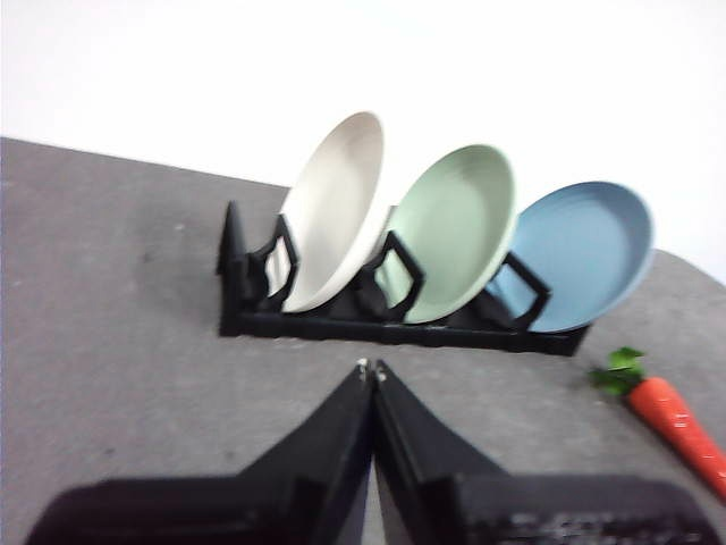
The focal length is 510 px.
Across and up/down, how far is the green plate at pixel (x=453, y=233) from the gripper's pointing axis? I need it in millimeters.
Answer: Right: 86 millimeters, down: 81 millimeters
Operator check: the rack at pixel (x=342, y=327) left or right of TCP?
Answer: Left
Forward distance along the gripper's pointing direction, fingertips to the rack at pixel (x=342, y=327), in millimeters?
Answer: Roughly 336 millimeters
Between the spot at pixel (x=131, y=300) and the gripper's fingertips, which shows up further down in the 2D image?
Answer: The gripper's fingertips
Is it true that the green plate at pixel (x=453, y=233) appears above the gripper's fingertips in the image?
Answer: Yes
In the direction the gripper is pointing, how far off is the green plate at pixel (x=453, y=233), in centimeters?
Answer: Roughly 42.2 centimeters
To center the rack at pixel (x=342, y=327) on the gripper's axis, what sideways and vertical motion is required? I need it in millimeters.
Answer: Left: 29 millimeters, down: 149 millimeters
